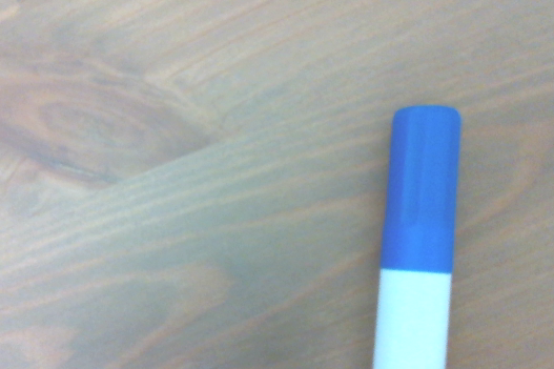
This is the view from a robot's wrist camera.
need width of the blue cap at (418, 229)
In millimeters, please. 14
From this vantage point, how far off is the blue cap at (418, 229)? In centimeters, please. 13.3
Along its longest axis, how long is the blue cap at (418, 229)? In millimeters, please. 35
